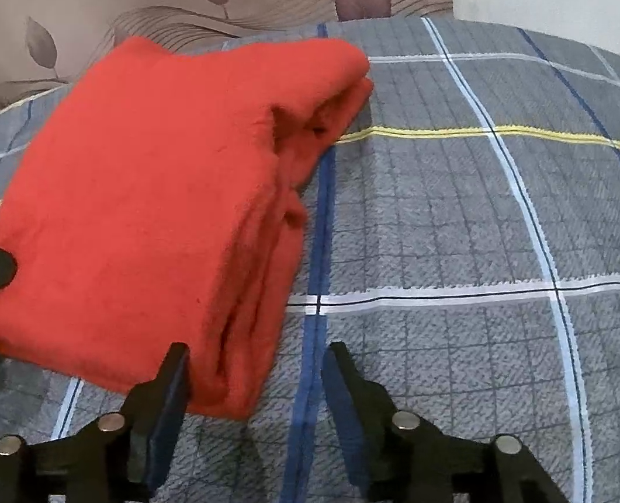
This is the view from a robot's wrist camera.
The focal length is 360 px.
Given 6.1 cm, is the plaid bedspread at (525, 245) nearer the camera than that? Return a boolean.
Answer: false
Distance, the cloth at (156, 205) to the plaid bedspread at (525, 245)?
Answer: 16.0 cm
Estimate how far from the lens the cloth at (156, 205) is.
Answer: 13.6 cm
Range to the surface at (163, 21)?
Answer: 32.1 cm
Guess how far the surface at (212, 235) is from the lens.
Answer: 12.5 cm
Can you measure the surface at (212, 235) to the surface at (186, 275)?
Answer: 1.7 cm
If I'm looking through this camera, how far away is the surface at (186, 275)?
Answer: 11.9 cm
